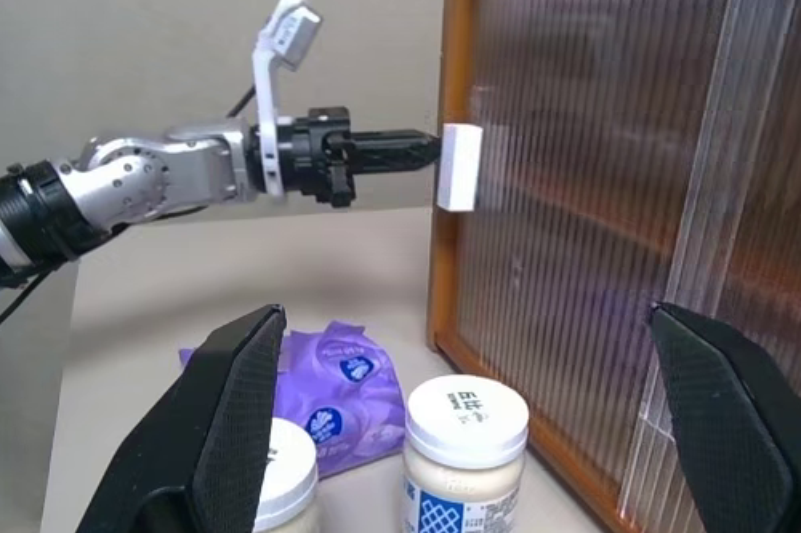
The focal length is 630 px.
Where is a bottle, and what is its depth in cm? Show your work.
Pixel: (465, 442)
Endpoints: (403, 480), (516, 492)
Size in the image = √((516 - 403)² + (492 - 480)²) = 114 px
Actual size ≈ 5.0 cm
Distance = focal length × actual size / size in the image = 630 × 5.0 / 114 = 27.6 cm
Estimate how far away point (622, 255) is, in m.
0.30
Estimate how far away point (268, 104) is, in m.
0.39
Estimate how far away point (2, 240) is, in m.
0.36
